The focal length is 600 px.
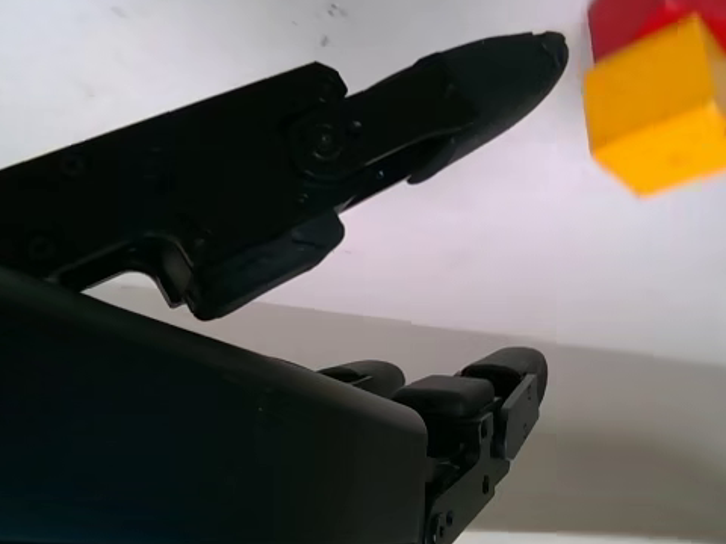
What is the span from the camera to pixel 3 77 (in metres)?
0.371

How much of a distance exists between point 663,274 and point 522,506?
47.0 cm

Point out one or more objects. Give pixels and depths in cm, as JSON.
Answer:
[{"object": "yellow block", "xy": [669, 106], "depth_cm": 22.2}]

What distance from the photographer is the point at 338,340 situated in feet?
2.618

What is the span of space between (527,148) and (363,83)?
0.129 m

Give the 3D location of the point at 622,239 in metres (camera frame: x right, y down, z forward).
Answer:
(0.236, -0.030, 0.535)

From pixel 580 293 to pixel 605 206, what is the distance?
20.8 cm

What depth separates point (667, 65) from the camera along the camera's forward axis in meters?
0.227

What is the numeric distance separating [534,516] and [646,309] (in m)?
0.391

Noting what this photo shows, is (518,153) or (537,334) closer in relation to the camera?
(518,153)

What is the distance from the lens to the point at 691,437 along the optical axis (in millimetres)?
992

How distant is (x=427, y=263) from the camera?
0.615 m

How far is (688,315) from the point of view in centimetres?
70.5

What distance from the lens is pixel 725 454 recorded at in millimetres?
1009

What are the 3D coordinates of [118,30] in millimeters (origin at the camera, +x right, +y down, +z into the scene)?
(-135, -133, 328)

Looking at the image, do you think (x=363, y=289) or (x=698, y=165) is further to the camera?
(x=363, y=289)

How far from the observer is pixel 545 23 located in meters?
0.304

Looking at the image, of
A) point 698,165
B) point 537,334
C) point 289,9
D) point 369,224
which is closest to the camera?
point 698,165
